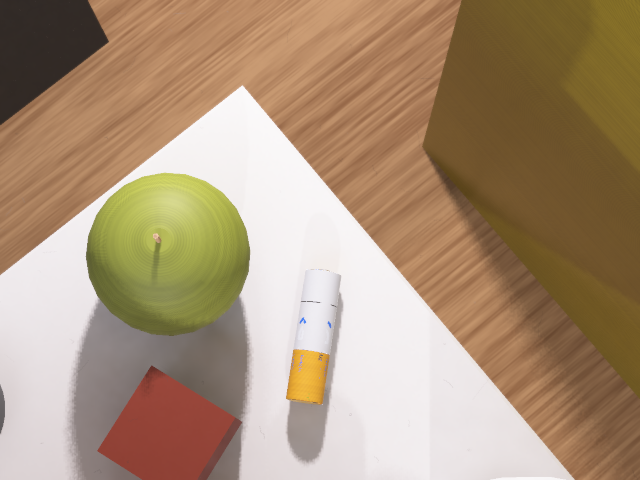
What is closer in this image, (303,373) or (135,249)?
(135,249)

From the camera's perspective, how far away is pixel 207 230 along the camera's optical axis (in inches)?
23.00

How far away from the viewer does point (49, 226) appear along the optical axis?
127.0 cm

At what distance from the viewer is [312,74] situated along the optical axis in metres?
1.297

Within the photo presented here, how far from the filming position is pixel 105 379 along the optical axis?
639mm

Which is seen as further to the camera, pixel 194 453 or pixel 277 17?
pixel 277 17

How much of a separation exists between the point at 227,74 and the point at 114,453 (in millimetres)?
759

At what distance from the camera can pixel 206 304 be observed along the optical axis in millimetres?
590

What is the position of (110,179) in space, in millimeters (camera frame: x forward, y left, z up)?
(1279, 210, 61)

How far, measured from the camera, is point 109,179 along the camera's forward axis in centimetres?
127.9

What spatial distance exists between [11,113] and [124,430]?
0.761 metres

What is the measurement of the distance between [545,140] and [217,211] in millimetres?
415

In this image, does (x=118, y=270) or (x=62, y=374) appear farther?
(x=62, y=374)

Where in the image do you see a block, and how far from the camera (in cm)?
[168,432], 58.8 cm

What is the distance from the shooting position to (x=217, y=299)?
593 mm

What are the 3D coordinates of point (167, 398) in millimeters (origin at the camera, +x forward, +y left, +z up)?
(591, 71, -73)

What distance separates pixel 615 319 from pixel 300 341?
55.7 cm

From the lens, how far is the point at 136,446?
23.11 inches
